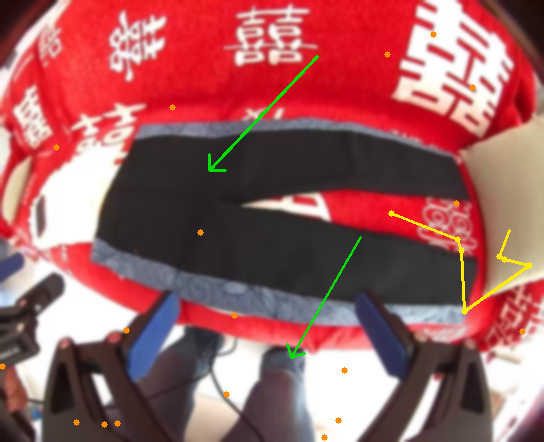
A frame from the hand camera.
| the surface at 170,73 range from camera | 34.3 centimeters |
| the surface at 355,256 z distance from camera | 29.5 centimeters |
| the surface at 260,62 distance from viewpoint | 31.9 centimeters |
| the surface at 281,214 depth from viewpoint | 32.0 centimeters |
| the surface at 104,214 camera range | 35.2 centimeters |
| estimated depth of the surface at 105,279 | 36.1 centimeters |
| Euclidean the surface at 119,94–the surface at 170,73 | 19.1 centimeters |
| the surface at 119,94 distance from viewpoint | 37.5 centimeters |
